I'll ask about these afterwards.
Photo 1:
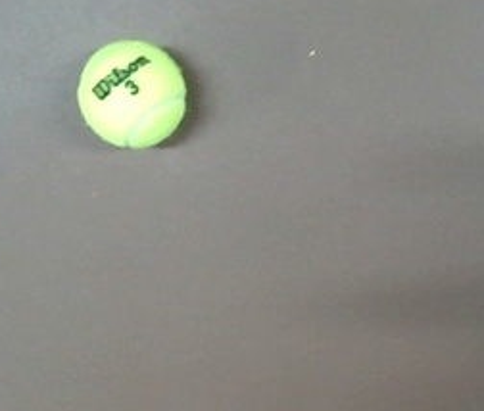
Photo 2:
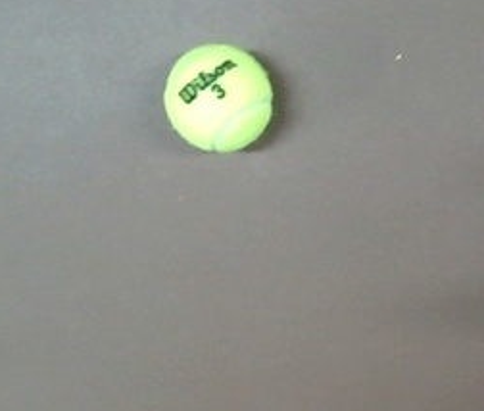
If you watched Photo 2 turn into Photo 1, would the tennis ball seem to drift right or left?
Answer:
left
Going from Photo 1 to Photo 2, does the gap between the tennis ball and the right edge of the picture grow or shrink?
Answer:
shrink
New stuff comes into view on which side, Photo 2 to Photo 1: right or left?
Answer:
right
